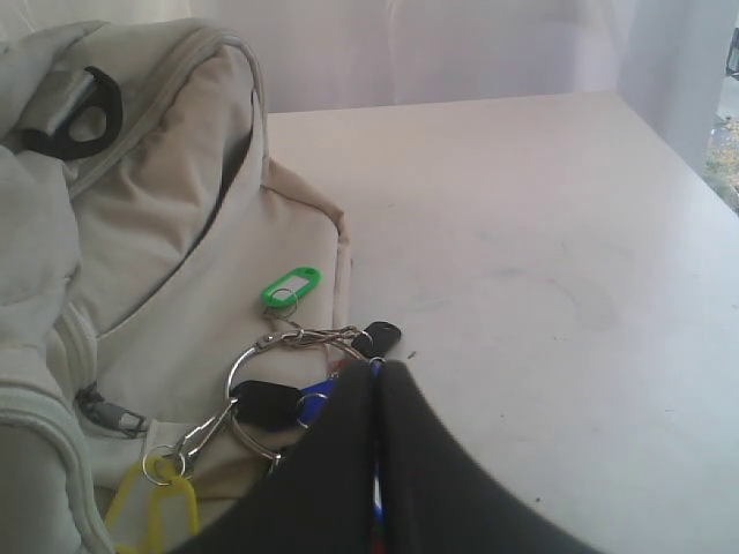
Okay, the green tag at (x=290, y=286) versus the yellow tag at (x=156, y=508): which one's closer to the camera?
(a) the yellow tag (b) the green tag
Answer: a
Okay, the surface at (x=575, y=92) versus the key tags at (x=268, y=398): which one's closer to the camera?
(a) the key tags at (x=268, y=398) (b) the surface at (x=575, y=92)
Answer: a
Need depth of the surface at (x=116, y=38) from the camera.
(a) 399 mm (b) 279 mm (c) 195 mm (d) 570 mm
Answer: b
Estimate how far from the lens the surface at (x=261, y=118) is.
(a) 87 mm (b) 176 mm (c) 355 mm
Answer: c
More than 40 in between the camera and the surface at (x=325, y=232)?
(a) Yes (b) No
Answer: b
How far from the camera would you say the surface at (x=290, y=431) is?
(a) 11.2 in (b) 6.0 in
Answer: a
